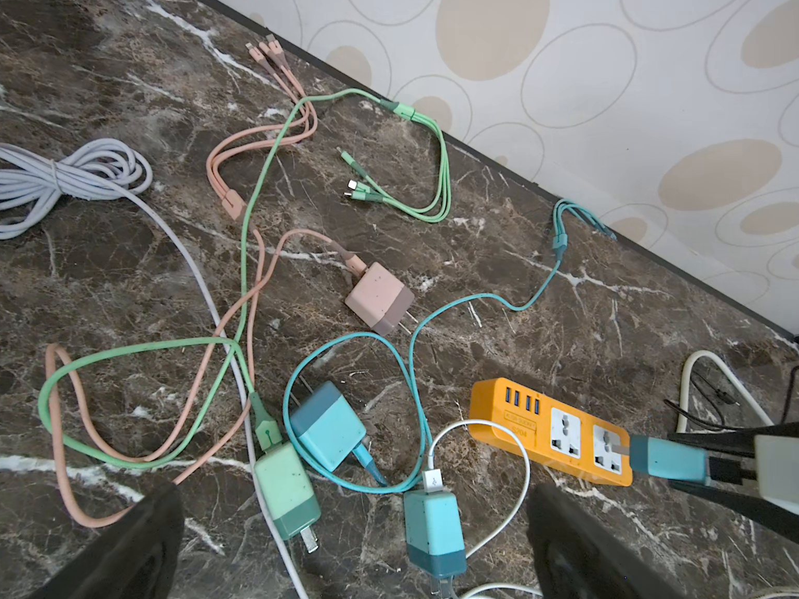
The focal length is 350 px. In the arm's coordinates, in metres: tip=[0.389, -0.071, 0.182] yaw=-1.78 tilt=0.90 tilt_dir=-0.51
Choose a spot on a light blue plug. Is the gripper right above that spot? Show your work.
Light blue plug: at (667, 458)
Spot straight below the gripper: (275, 478)
Offset right in the picture ≈ 0.293 m
Offset up in the picture ≈ 0.007 m
Picture right, in the arm's axes = (cos(yaw), sin(yaw)) = (cos(-1.78), sin(-1.78)) = (-0.208, -0.978)
Picture up, in the arm's axes = (-sin(yaw), cos(yaw)) = (0.978, -0.208)
Move = offset right · picture right + offset up · picture up = 0.293 · (-0.208, -0.978) + 0.007 · (0.978, -0.208) = (-0.054, -0.288) m
Goal = tip + move = (0.389, -0.071) + (-0.054, -0.288) = (0.335, -0.359) m
Distance to move = √((-0.054)² + (-0.288)²) = 0.293 m
Lined up (within 0.02 m)? 0.293 ≥ 0.02, so no
